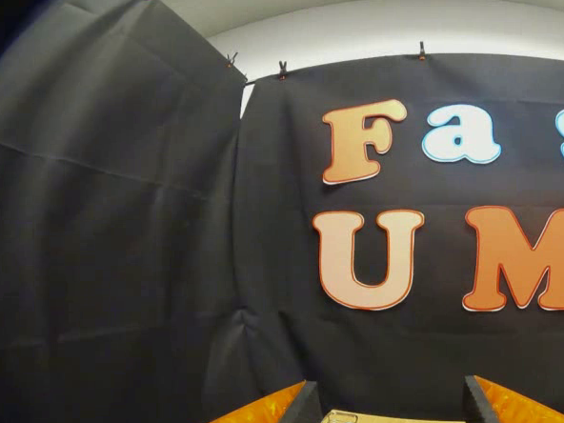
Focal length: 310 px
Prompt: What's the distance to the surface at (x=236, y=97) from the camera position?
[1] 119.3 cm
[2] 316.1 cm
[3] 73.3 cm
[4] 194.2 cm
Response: 1

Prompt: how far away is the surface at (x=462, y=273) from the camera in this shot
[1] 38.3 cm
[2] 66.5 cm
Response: 2

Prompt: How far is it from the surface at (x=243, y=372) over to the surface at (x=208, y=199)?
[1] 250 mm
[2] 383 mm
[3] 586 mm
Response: 3

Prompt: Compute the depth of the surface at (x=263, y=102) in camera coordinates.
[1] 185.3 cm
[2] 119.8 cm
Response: 2

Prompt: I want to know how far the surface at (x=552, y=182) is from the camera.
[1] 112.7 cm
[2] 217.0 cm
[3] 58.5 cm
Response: 3

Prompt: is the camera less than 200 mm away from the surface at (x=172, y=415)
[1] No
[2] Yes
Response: 1

